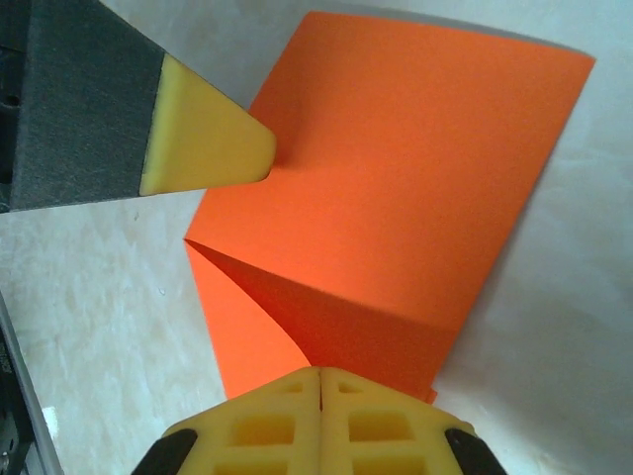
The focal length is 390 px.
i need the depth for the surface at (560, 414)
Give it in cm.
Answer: 10 centimetres
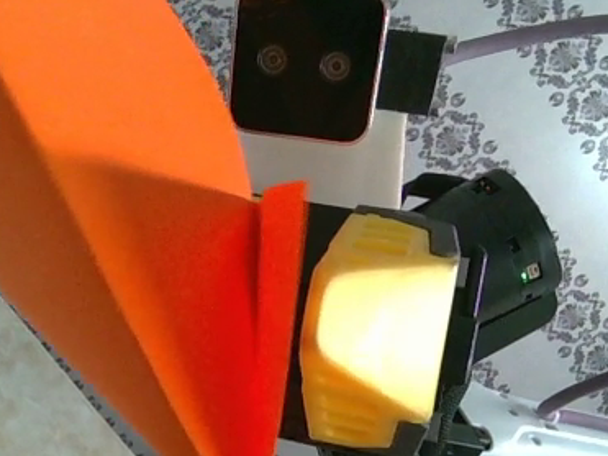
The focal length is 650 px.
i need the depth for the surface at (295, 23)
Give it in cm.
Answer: 19 centimetres
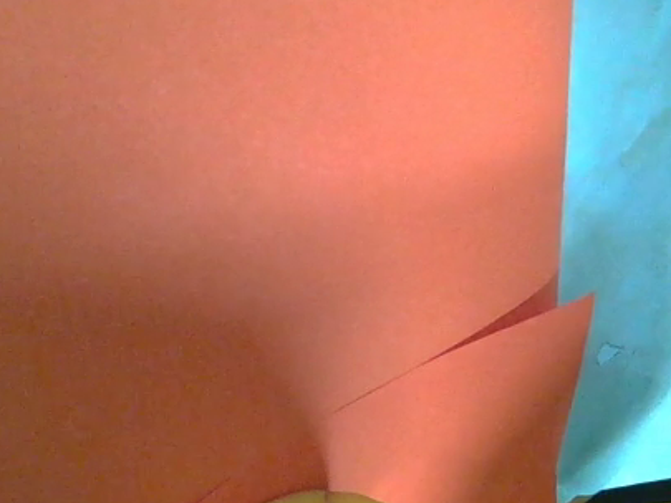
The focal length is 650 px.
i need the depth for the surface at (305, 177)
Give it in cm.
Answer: 8 centimetres
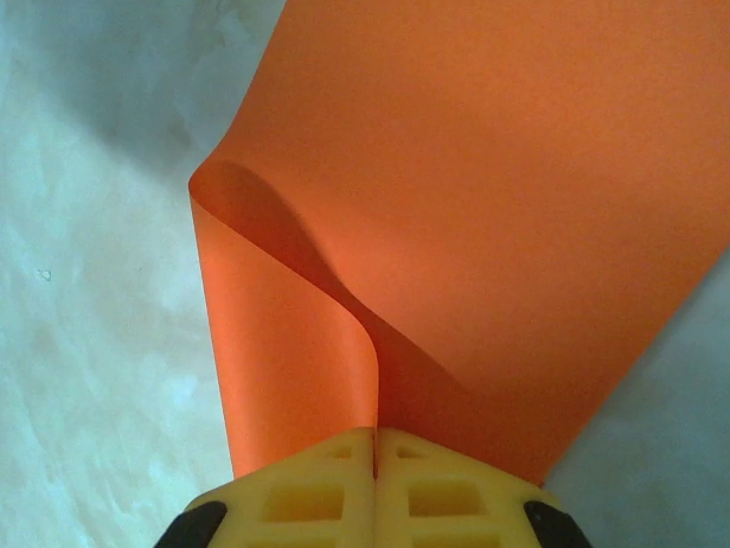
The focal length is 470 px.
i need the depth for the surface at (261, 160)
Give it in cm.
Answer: 11 centimetres
